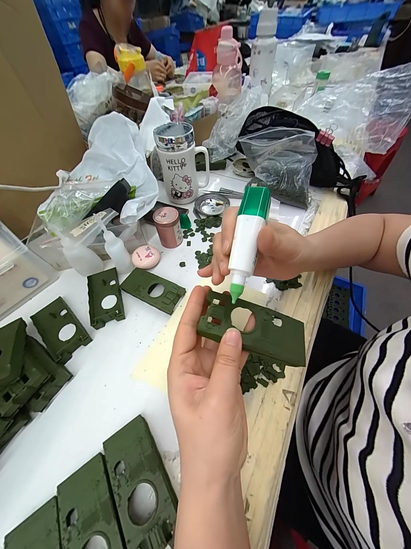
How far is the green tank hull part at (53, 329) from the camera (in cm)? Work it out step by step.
Endpoints: (39, 310), (71, 358)
Real size ≈ 8.6 cm
Size in the image = √((71 - 39)² + (358 - 310)²) = 58 px
Focal length ≈ 190 px
Distance = focal length × real size / size in the image = 190 × 8.6 / 58 = 28.2 cm
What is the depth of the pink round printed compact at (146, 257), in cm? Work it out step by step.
Endpoints: (131, 257), (160, 257)
Real size ≈ 5.3 cm
Size in the image = 160 - 131 = 29 px
Distance = focal length × real size / size in the image = 190 × 5.3 / 29 = 34.7 cm
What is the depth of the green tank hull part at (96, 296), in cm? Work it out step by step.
Endpoints: (94, 274), (103, 327)
Real size ≈ 8.9 cm
Size in the image = √((103 - 94)² + (327 - 274)²) = 54 px
Distance = focal length × real size / size in the image = 190 × 8.9 / 54 = 31.3 cm
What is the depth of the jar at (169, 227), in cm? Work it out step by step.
Endpoints: (162, 207), (174, 248)
Real size ≈ 8.0 cm
Size in the image = √((174 - 162)² + (248 - 207)²) = 43 px
Distance = focal length × real size / size in the image = 190 × 8.0 / 43 = 35.3 cm
